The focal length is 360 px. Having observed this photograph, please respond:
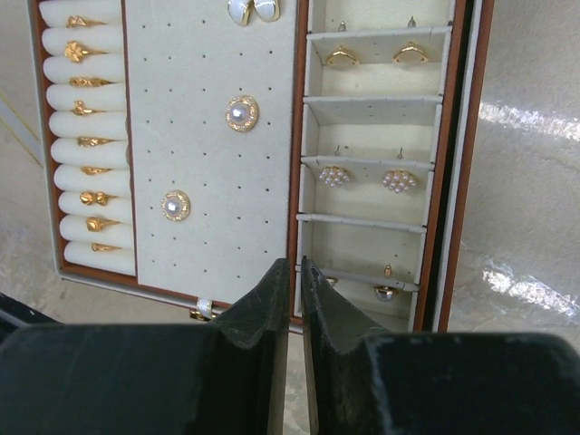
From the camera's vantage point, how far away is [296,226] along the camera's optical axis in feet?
0.524

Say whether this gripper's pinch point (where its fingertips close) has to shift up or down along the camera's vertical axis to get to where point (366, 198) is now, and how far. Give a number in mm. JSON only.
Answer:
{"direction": "up", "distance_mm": 29}

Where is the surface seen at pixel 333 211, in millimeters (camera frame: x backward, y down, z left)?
(-164, -5, -16)

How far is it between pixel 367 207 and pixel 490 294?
94 millimetres

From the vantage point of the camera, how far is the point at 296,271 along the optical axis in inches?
6.40

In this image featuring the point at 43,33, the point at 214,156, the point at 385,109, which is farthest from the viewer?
the point at 43,33

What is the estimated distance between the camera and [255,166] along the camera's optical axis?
0.525 feet

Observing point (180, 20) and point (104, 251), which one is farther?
point (104, 251)

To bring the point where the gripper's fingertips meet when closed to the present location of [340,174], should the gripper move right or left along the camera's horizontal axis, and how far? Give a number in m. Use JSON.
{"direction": "right", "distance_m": 0.020}

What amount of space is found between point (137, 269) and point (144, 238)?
20 mm

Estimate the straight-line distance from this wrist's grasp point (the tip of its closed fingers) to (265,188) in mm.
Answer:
37

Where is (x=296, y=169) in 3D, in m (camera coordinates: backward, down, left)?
(-0.154, -0.023, 0.000)

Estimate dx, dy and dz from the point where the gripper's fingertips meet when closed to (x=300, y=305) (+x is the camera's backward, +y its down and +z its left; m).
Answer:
(-0.013, 0.020, -0.003)

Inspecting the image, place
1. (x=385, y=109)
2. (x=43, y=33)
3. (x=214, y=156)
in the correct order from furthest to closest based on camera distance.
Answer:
(x=43, y=33) > (x=214, y=156) > (x=385, y=109)

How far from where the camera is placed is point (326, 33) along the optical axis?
0.139 m

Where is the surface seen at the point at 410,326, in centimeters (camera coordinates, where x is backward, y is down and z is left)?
(-14.9, 4.3, -4.7)

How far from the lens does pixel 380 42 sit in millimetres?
135

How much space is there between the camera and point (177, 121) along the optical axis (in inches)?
6.69

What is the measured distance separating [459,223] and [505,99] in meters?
0.082

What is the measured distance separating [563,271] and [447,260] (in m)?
0.087

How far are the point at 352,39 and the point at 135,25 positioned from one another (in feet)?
0.347

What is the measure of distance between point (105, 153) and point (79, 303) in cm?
18.8

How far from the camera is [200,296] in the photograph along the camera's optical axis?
0.183 m

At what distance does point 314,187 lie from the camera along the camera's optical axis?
6.39 inches

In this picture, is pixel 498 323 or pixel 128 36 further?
pixel 498 323

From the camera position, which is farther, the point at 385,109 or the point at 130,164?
the point at 130,164

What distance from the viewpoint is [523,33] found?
0.546 feet
